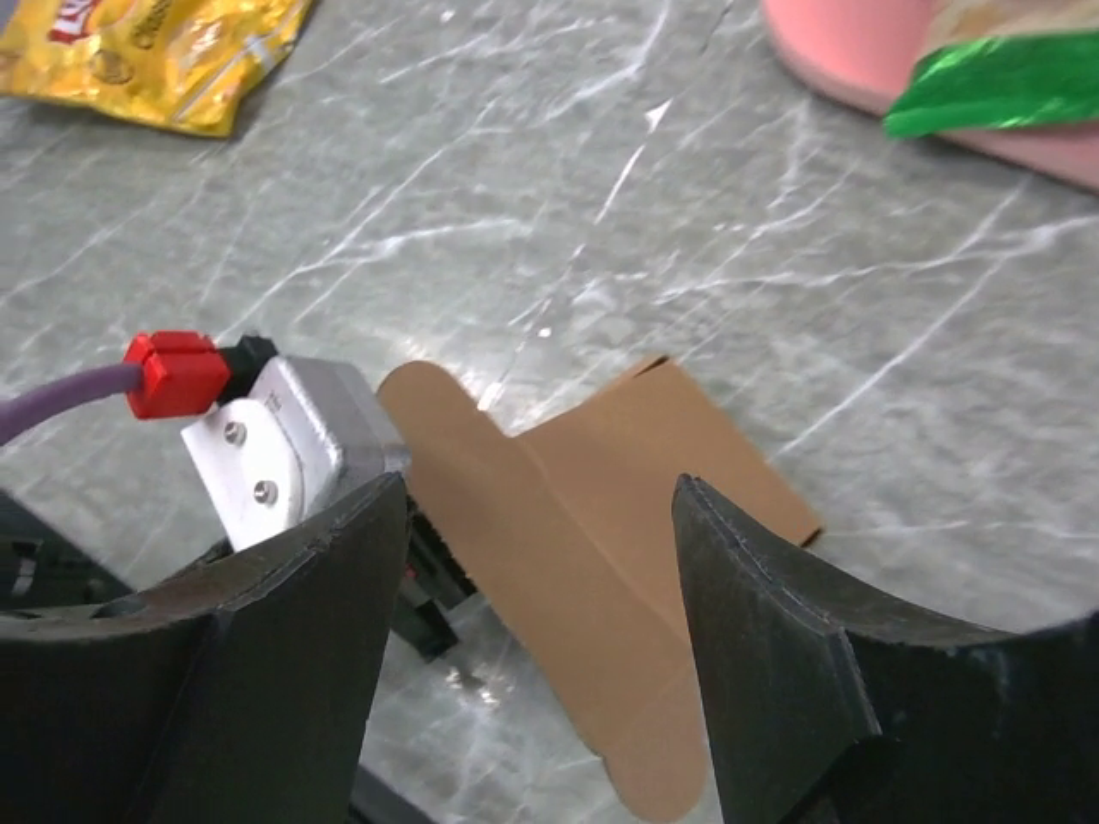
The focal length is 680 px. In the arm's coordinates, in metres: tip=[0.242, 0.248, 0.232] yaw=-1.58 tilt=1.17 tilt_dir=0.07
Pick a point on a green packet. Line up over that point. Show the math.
Green packet: at (1005, 64)
Going straight down, the gripper lands at: (600, 538)
Error right in the picture ≈ 0.194 m
Error up in the picture ≈ 0.232 m
Picture right, in the arm's axes = (cos(yaw), sin(yaw)) = (cos(-1.58), sin(-1.58)) = (-0.009, -1.000)
Picture up, in the arm's axes = (-sin(yaw), cos(yaw)) = (1.000, -0.009)
Move = error right × picture right + error up × picture up = 0.194 × (-0.009, -1.000) + 0.232 × (1.000, -0.009) = (0.230, -0.196) m
Target = tip + move = (0.242, 0.248) + (0.230, -0.196) = (0.472, 0.052) m
Distance to move = √(0.230² + (-0.196)²) = 0.302 m
Lined up before the move (within 0.02 m)? 0.302 ≥ 0.02, so no
